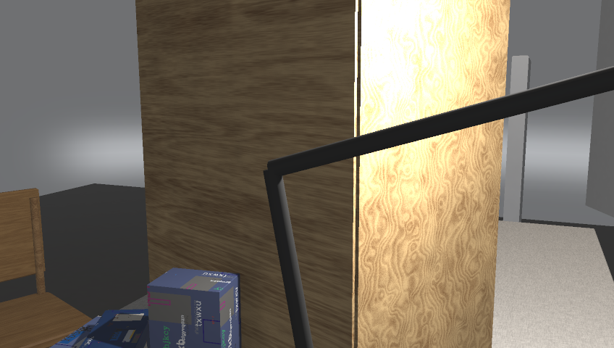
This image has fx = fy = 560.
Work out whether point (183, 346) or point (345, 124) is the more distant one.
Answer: Point (183, 346), I'd say.
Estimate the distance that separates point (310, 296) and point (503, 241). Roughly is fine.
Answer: 89 cm
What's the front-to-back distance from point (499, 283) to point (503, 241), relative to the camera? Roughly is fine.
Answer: Around 27 cm deeper.
